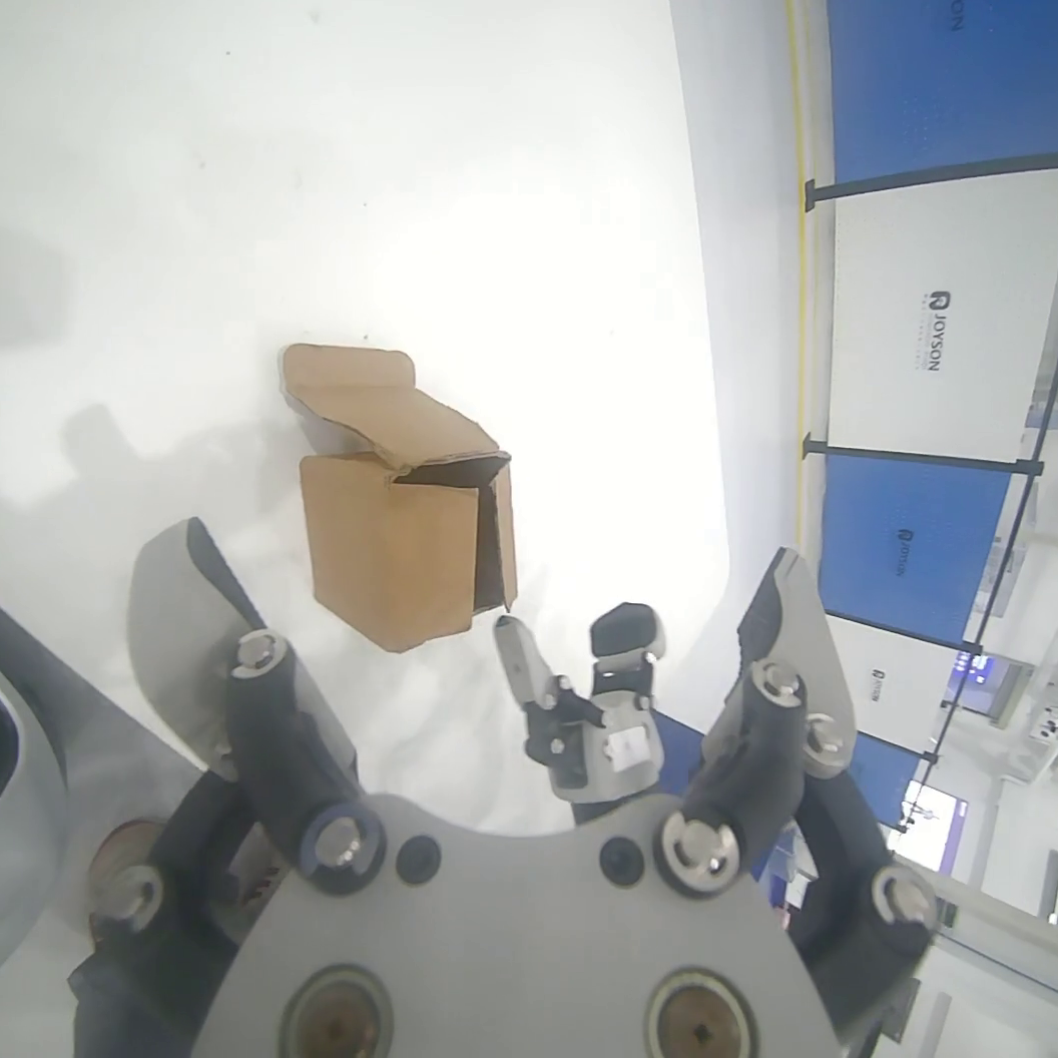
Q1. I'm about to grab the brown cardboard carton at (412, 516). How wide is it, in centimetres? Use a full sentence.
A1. The brown cardboard carton at (412, 516) is approximately 10.5 cm in width.

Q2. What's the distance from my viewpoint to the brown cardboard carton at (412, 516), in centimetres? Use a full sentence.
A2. Relative to the camera, the brown cardboard carton at (412, 516) sits at a depth of 21.0 cm.

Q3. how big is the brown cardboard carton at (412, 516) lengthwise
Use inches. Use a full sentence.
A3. The longest visible dimension of the brown cardboard carton at (412, 516) is 6.2 in.

